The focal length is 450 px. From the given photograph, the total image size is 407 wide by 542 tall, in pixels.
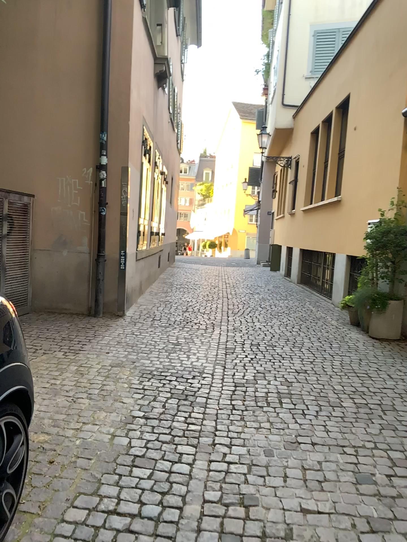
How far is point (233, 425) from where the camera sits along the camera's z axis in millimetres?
3020

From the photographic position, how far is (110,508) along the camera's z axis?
2.07 metres

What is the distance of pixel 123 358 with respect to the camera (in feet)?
14.6

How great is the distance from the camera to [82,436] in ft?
8.87

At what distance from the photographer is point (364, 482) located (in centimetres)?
238

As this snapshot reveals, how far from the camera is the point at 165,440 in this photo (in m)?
2.75

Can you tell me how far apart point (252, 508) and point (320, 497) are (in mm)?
360

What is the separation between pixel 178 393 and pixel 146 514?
153cm

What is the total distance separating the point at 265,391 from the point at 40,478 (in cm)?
196

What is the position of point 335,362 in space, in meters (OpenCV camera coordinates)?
(1.36, 1.00, 4.63)

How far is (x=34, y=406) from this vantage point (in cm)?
307

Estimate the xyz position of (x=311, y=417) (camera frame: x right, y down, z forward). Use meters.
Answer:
(0.78, 1.09, 3.22)

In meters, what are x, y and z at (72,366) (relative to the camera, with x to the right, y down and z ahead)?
(-1.16, 0.90, 4.00)

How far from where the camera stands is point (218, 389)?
3.72m

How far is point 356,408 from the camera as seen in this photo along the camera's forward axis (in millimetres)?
3410
